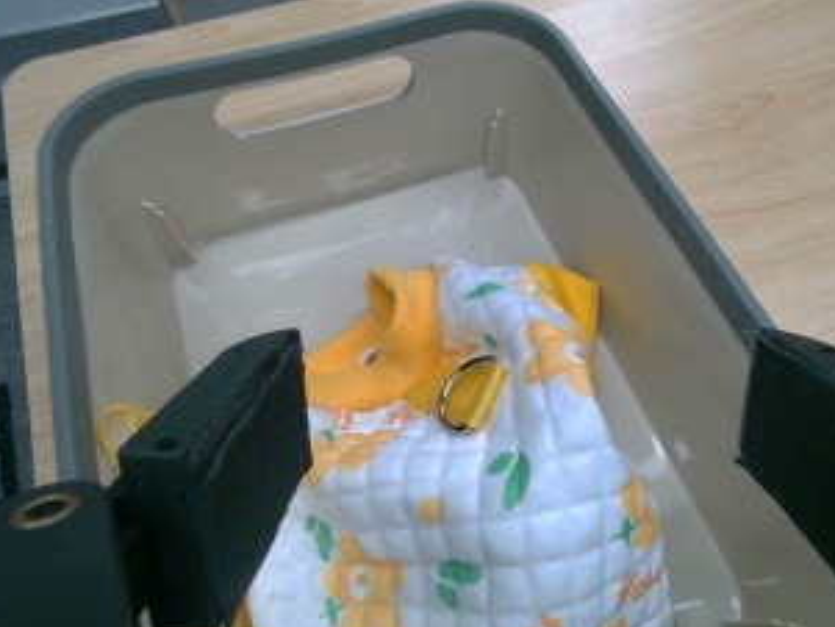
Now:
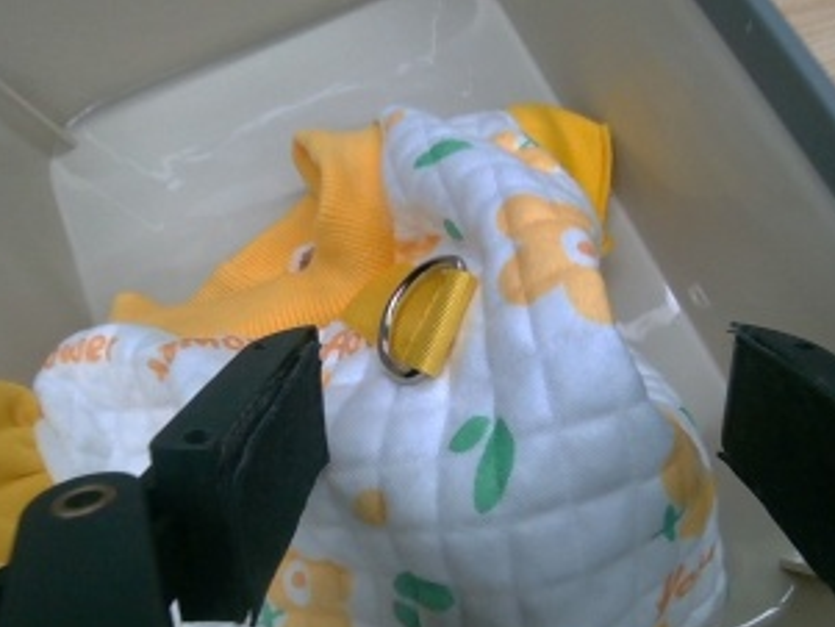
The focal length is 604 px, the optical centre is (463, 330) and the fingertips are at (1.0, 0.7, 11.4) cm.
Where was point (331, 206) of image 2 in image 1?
[401, 321]
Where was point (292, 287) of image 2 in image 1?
[361, 376]
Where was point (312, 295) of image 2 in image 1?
[377, 382]
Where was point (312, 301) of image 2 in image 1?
[377, 386]
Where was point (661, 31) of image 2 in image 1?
[632, 226]
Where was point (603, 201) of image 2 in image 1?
[591, 333]
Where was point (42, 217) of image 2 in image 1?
[169, 312]
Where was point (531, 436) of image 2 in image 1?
[541, 462]
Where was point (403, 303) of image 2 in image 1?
[456, 384]
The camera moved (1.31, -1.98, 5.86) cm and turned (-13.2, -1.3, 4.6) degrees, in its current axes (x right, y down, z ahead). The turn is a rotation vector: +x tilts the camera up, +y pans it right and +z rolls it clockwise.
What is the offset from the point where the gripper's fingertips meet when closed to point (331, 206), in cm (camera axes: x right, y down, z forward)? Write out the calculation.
Match in image 1: (401, 321)
Lens distortion: small
Without the rotation = (401, 321) rotated by (13.2, 1.3, -4.6) degrees = (407, 184)
Parallax in x = 407 - 331 = 76 px
Pixels from centre = 407 - 463 = -56 px
Depth = (focal length * move right - pixels from centre * move ahead) / parallax = (604 * 1.31 - (-56) * 5.86) / 76 = (791.24 - (-328.16)) / 76 = 1119.4 / 76 = 14.7 cm
Right of the camera = (x - centre x) * depth / focal length = (331 - 463) * 14.7 / 604 = -3.2 cm
Down from the camera = (y - centre y) * depth / focal length = (206 - 330) * 14.7 / 604 = -3.0 cm
Offset = (right, down, depth) - fingertips = (-3.2, -3.0, 14.7) - (1.0, 0.7, 11.4) = (-4.2, -3.7, 3.3) cm
Between the fingers? no
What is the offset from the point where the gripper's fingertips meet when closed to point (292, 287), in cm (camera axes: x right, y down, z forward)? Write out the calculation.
Match in image 1: (361, 376)
Lens distortion: small
Without the rotation = (361, 376) rotated by (13.2, 1.3, -4.6) degrees = (373, 244)
Parallax in x = 373 - 292 = 81 px
Pixels from centre = 373 - 463 = -90 px
Depth = (focal length * move right - pixels from centre * move ahead) / parallax = (604 * 1.31 - (-90) * 5.86) / 81 = (791.24 - (-527.4)) / 81 = 1318.64 / 81 = 16.3 cm
Right of the camera = (x - centre x) * depth / focal length = (292 - 463) * 16.3 / 604 = -4.6 cm
Down from the camera = (y - centre y) * depth / focal length = (287 - 330) * 16.3 / 604 = -1.2 cm
Offset = (right, down, depth) - fingertips = (-4.6, -1.2, 16.3) - (1.0, 0.7, 11.4) = (-5.6, -1.9, 4.9) cm
Between the fingers? no
